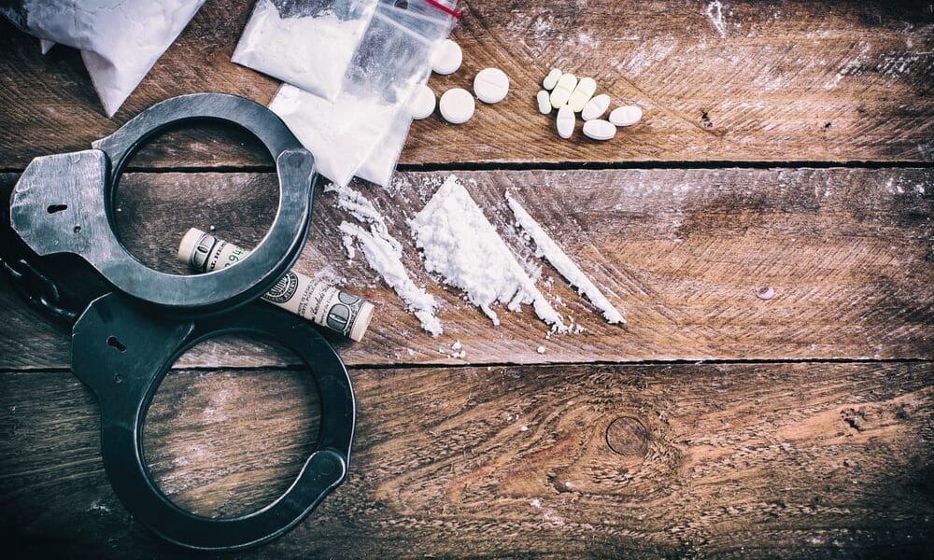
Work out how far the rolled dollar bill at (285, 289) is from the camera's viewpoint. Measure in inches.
The rolled dollar bill at (285, 289) sits about 9.0 inches away.
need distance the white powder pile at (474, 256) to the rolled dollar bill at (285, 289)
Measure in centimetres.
They're about 6.2 centimetres apart.
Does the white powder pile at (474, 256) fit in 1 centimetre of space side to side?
No.
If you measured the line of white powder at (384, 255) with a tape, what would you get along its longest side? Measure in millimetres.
Estimated 61 millimetres.
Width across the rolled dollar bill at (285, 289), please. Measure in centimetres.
Maybe 1.2 centimetres.
